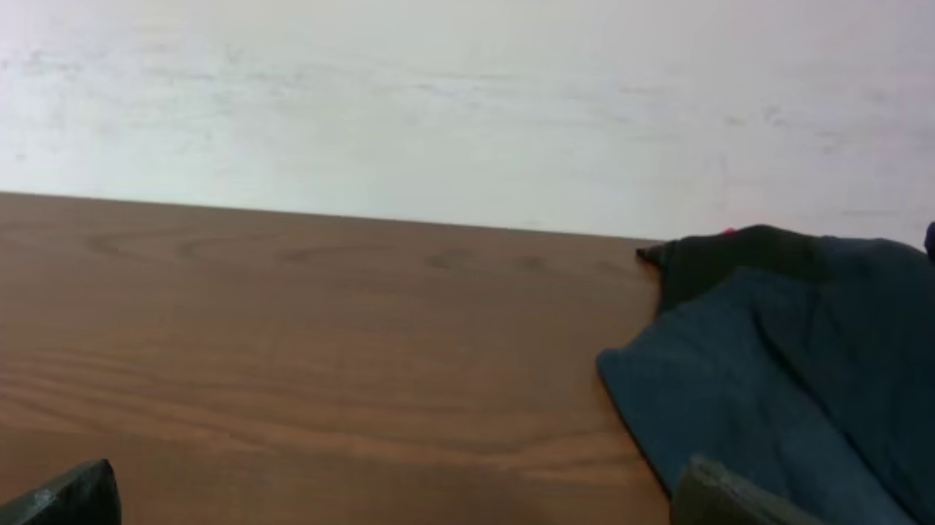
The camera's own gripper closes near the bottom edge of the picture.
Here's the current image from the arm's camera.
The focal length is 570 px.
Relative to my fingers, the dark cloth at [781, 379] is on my right.
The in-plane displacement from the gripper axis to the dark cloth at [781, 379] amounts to 9.9in right and 5.0in down.
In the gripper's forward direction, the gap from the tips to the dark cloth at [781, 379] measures 9.4in.
